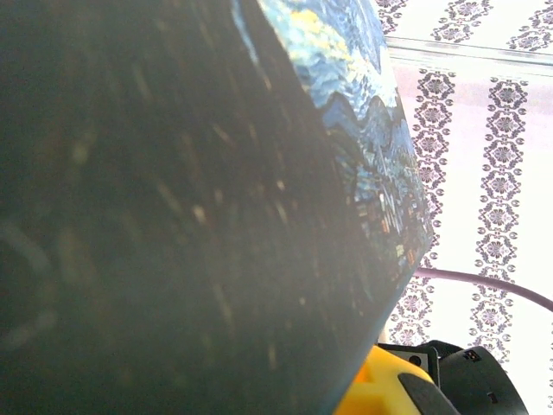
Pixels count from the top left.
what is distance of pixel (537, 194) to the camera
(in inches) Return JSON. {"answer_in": 24.1}
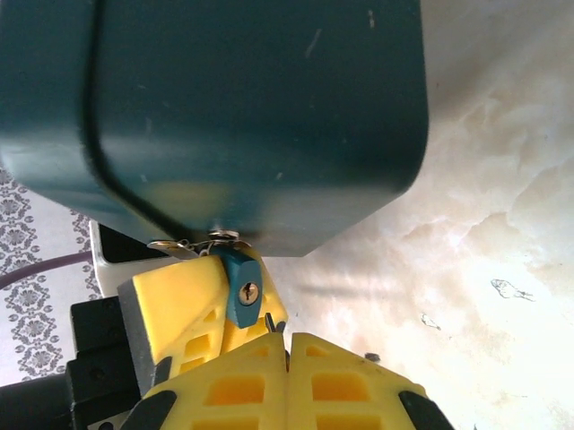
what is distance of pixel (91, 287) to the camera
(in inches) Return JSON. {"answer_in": 28.0}
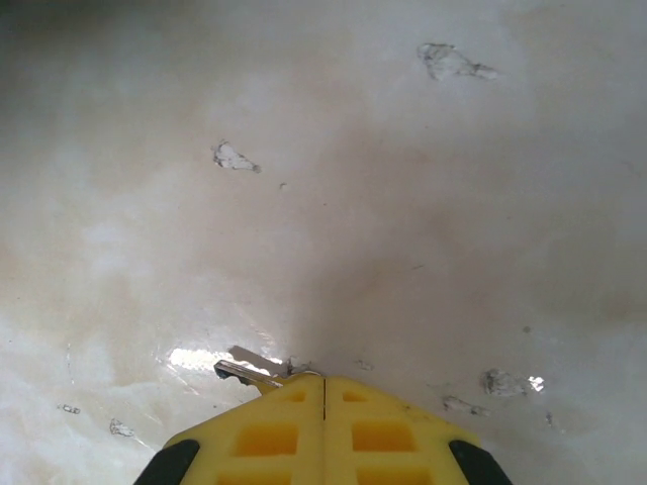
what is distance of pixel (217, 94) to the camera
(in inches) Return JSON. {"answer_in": 3.6}
